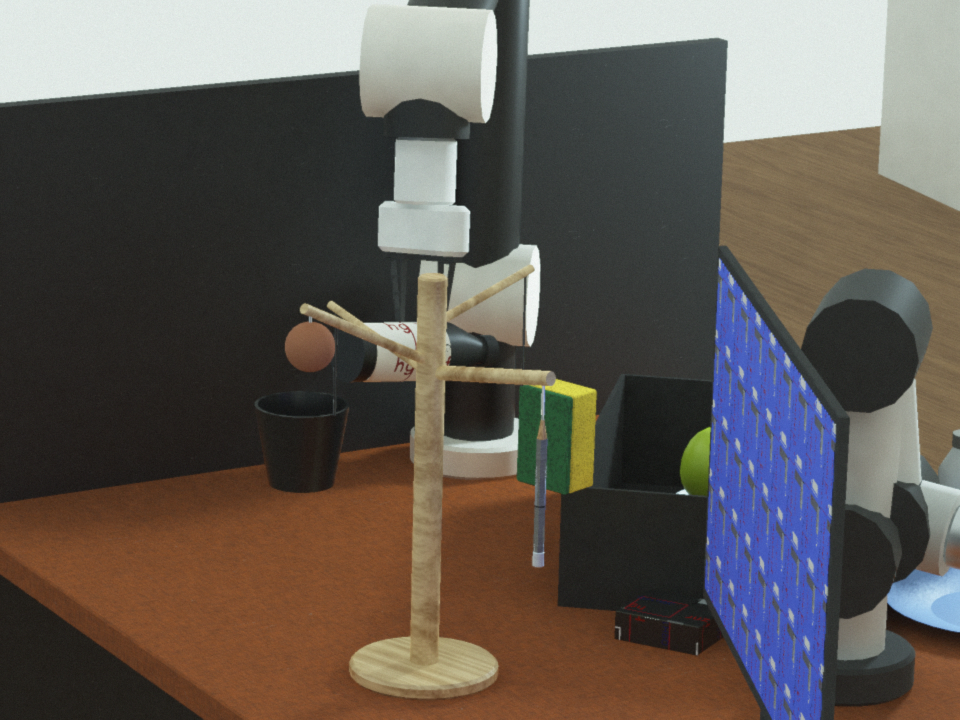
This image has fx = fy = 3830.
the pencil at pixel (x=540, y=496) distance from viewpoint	3.31 meters
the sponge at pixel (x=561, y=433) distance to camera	3.46 meters
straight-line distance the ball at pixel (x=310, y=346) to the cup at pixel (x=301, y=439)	0.25 meters
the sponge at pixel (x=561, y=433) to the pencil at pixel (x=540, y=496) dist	0.15 meters
